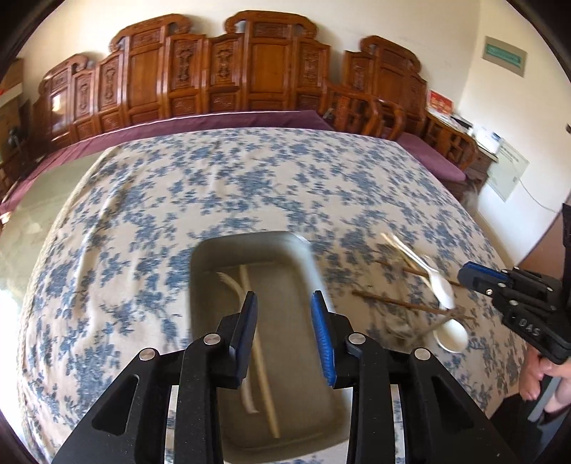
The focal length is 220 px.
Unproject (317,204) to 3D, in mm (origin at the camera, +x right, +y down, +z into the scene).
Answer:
(53, -64, 359)

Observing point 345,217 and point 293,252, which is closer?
point 293,252

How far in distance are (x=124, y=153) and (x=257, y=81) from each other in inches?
34.52

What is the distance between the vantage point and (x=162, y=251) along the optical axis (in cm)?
26.1

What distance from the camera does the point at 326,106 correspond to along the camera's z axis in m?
1.051

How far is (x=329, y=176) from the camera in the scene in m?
0.428

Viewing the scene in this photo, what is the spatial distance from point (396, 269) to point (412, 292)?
0.042 meters

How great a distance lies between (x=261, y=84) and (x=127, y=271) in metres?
1.176

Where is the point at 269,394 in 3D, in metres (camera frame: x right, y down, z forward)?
(-0.014, 0.142, 0.171)

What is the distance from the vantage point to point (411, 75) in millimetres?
1005

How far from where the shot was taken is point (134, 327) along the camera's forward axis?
188mm

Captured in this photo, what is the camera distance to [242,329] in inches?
3.57

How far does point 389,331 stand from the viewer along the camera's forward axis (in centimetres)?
22.5

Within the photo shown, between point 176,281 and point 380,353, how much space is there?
0.236 metres

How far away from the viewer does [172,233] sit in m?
0.282

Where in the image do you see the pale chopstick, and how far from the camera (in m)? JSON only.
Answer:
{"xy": [264, 388], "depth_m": 0.174}

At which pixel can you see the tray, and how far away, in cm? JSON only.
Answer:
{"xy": [303, 250], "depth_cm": 23.2}

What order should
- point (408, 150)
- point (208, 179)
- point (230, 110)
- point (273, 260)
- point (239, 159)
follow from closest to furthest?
point (273, 260)
point (208, 179)
point (239, 159)
point (408, 150)
point (230, 110)

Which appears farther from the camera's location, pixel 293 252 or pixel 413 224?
pixel 413 224
